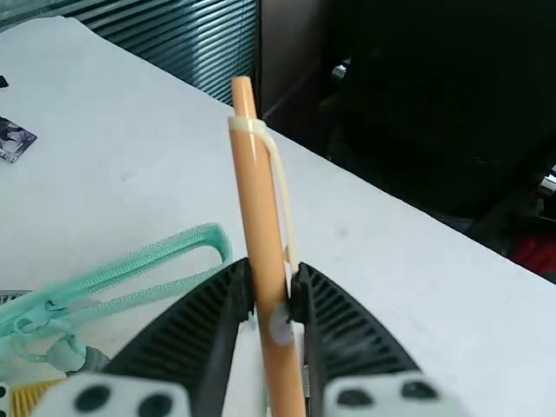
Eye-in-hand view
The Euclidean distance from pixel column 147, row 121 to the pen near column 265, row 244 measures 48.0 cm.
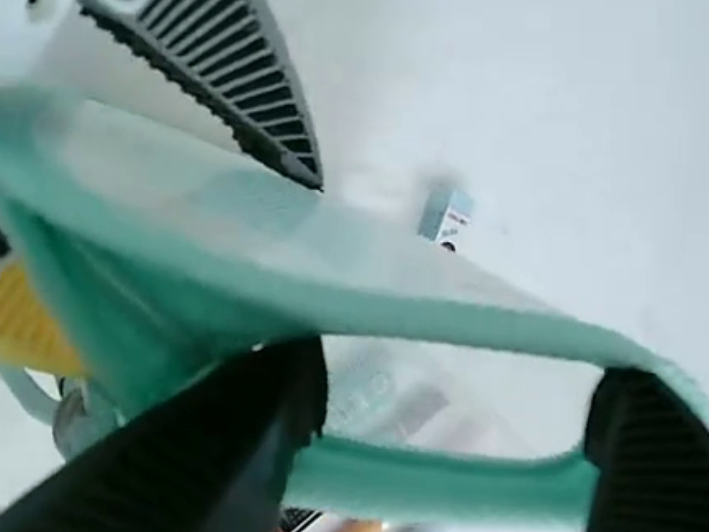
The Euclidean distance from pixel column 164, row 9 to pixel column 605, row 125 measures 24.7 cm.
